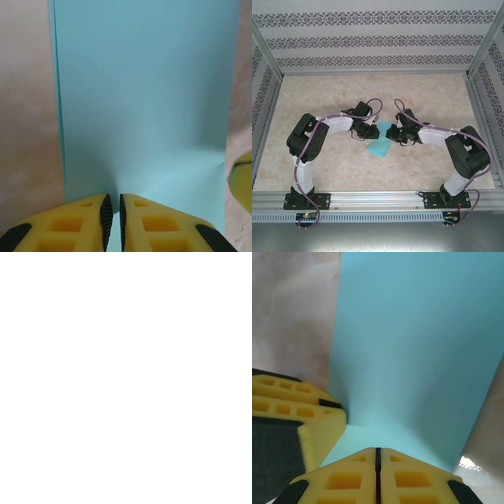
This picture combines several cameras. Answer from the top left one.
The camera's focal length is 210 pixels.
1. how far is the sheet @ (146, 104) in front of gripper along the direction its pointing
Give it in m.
0.018 m
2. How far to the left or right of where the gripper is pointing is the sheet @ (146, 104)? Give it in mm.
right: 15 mm
